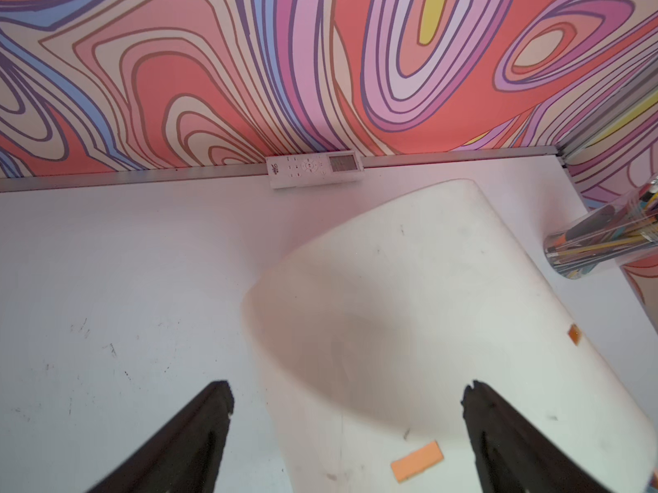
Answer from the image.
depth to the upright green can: Not visible.
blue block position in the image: Not in frame.
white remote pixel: (314,168)
